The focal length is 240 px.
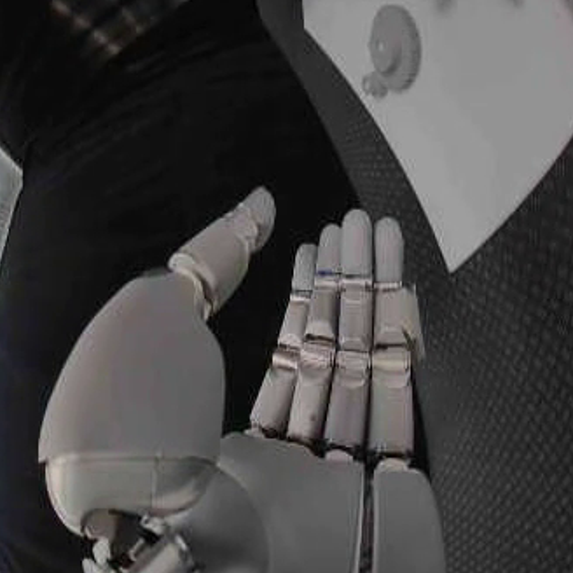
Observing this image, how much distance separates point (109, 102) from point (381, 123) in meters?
1.708

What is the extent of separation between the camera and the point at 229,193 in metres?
0.862

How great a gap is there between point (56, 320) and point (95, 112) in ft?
3.790

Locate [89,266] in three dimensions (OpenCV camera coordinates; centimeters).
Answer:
(-80.2, -7.6, 74.8)

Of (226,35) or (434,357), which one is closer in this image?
(434,357)

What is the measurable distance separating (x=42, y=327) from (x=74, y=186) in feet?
2.093

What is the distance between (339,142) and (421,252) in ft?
0.725

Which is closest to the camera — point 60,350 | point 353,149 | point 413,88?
point 413,88

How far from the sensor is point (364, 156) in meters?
0.312

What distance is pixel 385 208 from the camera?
292 mm

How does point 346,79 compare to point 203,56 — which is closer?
point 346,79

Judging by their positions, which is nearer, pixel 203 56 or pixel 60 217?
pixel 60 217

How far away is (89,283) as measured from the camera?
72.8cm

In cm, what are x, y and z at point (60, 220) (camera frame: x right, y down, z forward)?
(-111.8, -28.8, 80.9)

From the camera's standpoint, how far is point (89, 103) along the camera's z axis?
1.059 metres

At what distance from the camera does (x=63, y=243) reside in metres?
0.771

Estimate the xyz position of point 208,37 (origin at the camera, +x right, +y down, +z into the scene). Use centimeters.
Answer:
(-43.2, -132.0, 116.8)

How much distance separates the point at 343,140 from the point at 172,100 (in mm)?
1180

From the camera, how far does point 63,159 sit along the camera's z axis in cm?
93.3

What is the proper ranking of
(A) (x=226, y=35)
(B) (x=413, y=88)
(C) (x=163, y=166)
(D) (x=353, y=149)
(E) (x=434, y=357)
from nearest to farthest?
(B) (x=413, y=88), (E) (x=434, y=357), (D) (x=353, y=149), (C) (x=163, y=166), (A) (x=226, y=35)

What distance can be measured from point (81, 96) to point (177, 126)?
91.9 cm

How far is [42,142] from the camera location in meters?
0.920

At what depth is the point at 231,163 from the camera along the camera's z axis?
89.9 cm
